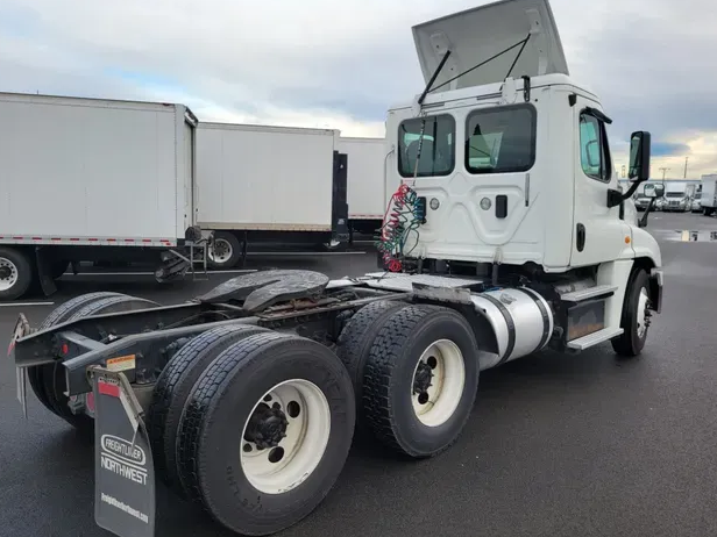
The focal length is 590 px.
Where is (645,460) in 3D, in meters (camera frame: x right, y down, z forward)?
(1.94, 1.31, 4.02)

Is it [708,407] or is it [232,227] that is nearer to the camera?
[708,407]

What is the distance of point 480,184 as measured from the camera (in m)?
5.57

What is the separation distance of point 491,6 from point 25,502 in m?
5.39

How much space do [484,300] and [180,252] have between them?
7876 millimetres

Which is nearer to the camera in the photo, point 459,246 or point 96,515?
point 96,515

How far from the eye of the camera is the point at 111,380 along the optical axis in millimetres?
2676

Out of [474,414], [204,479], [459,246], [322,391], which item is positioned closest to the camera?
[204,479]

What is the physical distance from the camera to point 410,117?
238 inches

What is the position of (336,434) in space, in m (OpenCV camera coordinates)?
(-0.12, 0.92, 3.30)

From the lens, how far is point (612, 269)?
240 inches

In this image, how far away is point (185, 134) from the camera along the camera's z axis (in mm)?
11434

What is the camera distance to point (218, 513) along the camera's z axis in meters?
2.75

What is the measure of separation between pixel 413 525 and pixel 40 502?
213 centimetres

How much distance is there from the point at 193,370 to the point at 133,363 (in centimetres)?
57

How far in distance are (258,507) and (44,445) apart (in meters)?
2.11

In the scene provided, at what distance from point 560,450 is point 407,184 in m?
3.04

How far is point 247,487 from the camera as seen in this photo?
9.47ft

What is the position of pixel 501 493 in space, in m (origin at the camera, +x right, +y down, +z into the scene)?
(0.85, 1.35, 3.56)

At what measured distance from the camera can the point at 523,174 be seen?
17.4 feet

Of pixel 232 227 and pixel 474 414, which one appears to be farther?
pixel 232 227

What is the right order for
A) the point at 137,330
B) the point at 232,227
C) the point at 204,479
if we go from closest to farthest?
the point at 204,479
the point at 137,330
the point at 232,227

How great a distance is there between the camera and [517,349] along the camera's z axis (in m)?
4.91
